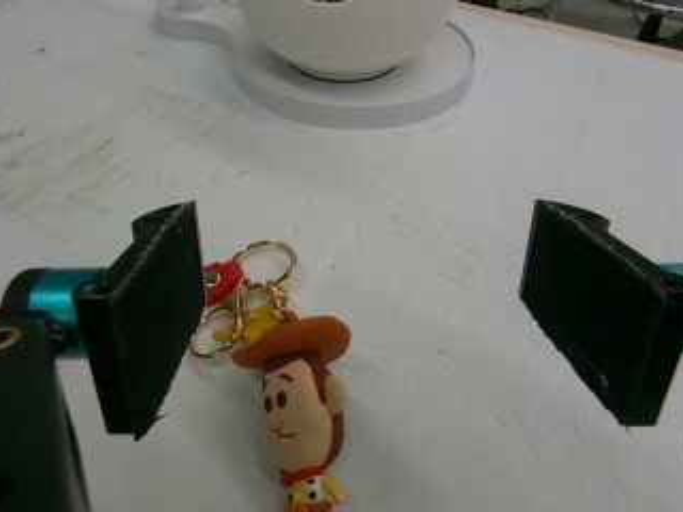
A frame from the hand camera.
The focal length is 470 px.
Could you tell me how far apart the surface at x=336, y=449 and the surface at x=611, y=338 really are?
1. 17 cm
2. 32 cm
3. 9 cm
Answer: 3
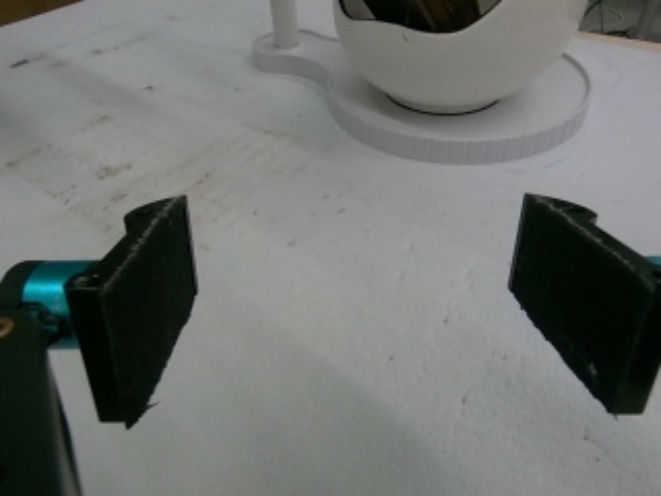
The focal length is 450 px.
Could you tell me how far apart the surface at x=587, y=182 and the surface at x=455, y=435 really are?
1. 16 cm
2. 25 cm
Answer: 1
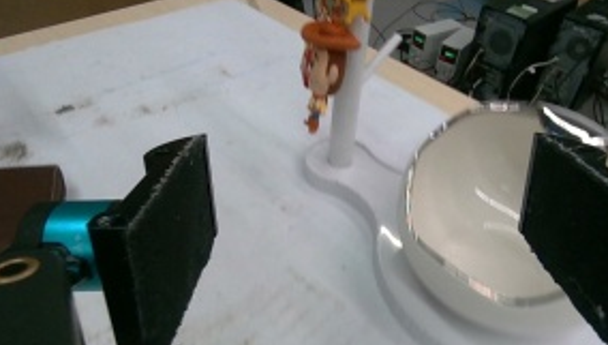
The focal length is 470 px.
Could you tell me how far apart the surface at x=446, y=279 and the surface at x=163, y=301 really are?
1. 18 cm
2. 26 cm
Answer: 1
